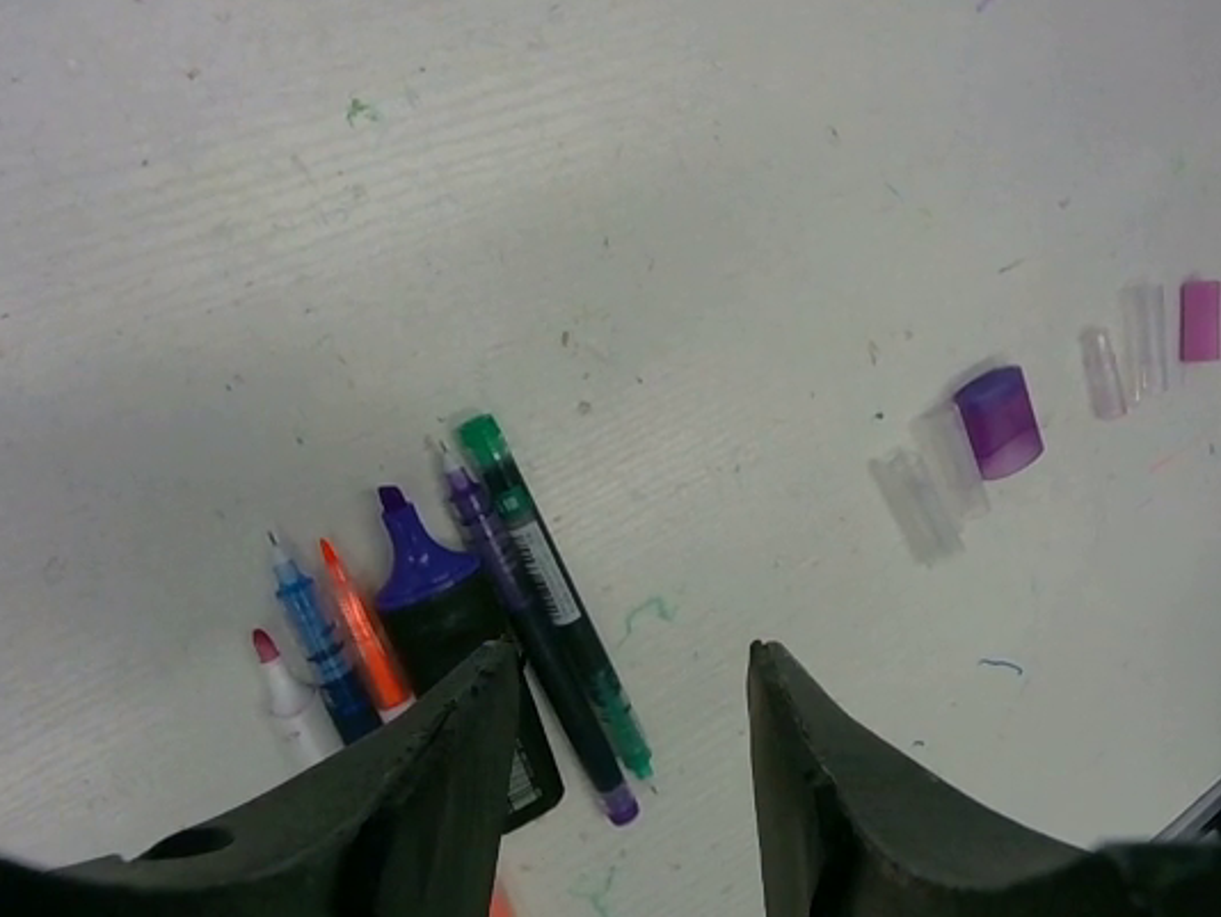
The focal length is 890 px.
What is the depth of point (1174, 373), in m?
0.350
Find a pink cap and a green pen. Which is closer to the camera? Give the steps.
Pink cap: at (1196, 293), depth ≈ 34.0 cm
Green pen: at (481, 433), depth ≈ 22.1 cm
Comparison: 22.1 < 34.0
Closer: green pen
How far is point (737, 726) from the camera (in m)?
0.281
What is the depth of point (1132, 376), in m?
0.332
